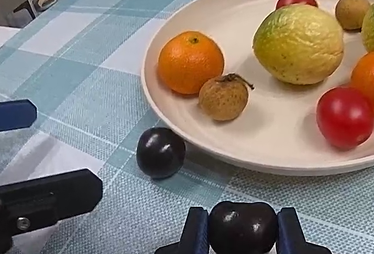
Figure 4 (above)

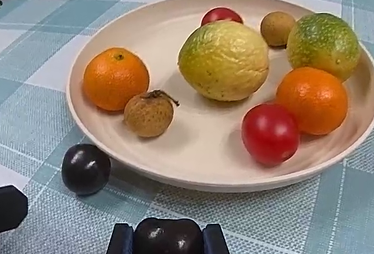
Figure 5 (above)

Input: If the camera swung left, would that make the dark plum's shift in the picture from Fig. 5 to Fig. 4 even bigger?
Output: yes
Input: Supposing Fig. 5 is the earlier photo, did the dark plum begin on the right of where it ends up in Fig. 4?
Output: no
